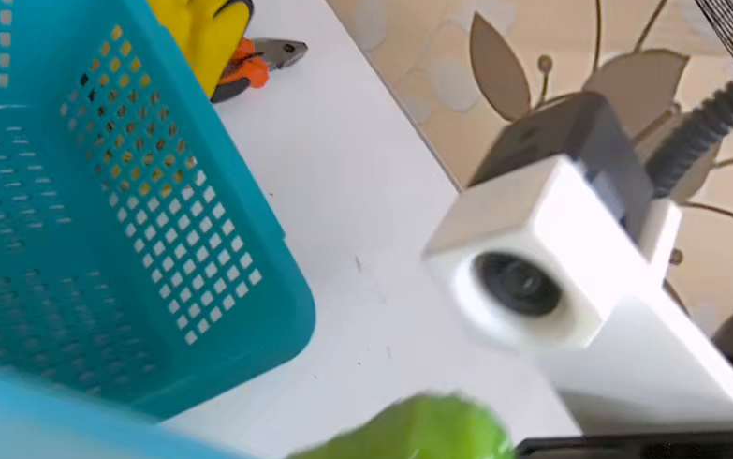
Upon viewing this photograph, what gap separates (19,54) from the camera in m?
0.443

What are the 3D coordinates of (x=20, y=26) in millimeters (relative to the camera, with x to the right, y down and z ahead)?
(-189, -105, 431)

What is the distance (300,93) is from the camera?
24.09 inches

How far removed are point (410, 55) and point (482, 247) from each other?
654 millimetres

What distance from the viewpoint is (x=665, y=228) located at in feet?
0.449

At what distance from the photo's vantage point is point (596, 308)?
114 millimetres

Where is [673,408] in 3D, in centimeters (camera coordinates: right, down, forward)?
(7.9, 4.3, 14.5)

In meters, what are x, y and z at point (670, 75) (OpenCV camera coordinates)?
(0.288, -0.138, 0.559)

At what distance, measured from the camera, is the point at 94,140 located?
17.73 inches

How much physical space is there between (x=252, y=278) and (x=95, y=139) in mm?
139

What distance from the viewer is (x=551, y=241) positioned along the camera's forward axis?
11.3 centimetres

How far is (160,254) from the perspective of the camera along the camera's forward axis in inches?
16.91

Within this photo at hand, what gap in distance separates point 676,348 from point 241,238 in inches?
11.54

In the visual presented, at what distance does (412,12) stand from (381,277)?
32.2cm

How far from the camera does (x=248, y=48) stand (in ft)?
1.889

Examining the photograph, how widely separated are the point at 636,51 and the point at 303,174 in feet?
1.074

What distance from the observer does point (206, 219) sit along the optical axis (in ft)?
1.333
